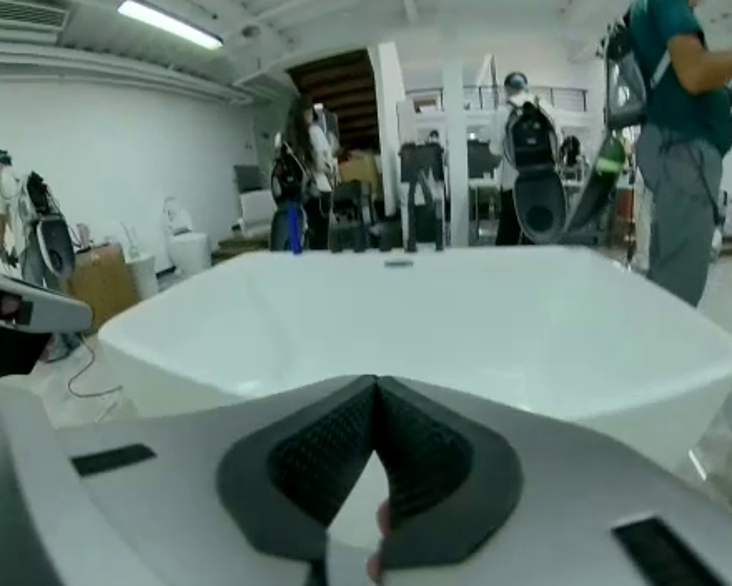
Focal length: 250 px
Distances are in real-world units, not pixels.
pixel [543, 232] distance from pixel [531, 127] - 63 cm.
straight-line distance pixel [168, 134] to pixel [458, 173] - 384 cm.
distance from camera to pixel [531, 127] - 110 cm.
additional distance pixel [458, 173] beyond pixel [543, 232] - 131 cm.
